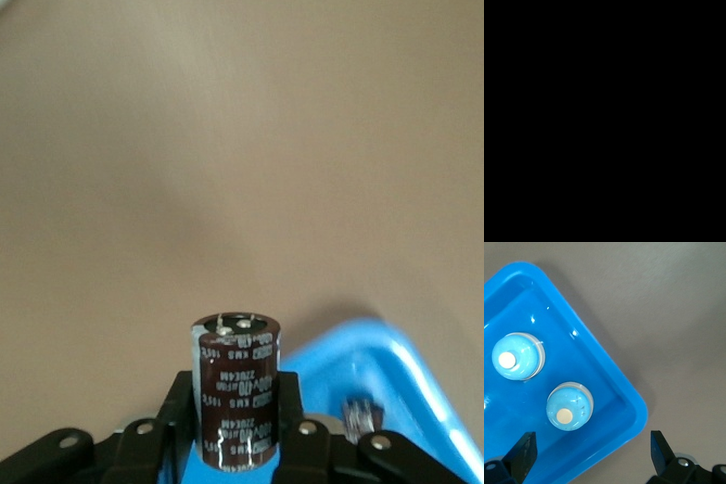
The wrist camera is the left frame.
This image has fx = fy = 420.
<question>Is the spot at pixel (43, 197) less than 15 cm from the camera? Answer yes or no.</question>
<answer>no</answer>
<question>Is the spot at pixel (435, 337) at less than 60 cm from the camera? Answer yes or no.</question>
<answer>yes</answer>
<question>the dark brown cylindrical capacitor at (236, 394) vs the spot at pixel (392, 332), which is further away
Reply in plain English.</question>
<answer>For the dark brown cylindrical capacitor at (236, 394) versus the spot at pixel (392, 332), the deeper object is the spot at pixel (392, 332).</answer>
